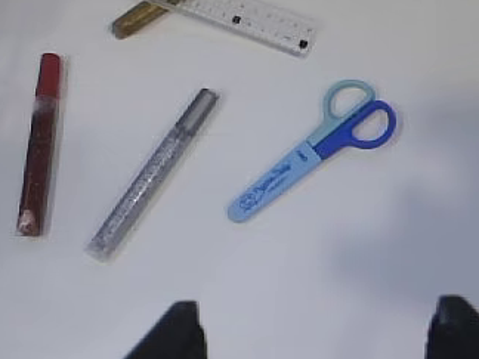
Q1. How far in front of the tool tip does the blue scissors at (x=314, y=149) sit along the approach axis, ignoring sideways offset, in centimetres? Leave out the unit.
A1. 32.2

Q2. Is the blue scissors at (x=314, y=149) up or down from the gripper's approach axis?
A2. down

